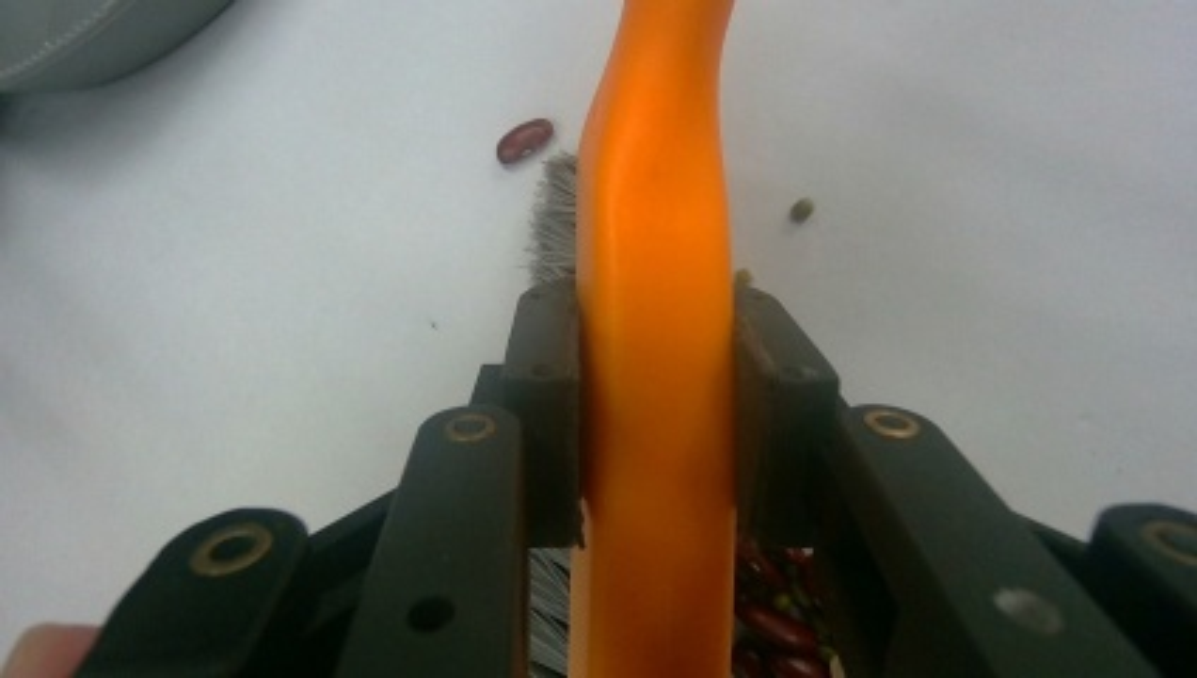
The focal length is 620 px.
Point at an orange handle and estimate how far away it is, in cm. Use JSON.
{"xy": [650, 617], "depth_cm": 7.3}
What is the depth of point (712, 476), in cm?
7.9
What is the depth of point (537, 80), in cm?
16.6
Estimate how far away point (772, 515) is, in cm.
7.5
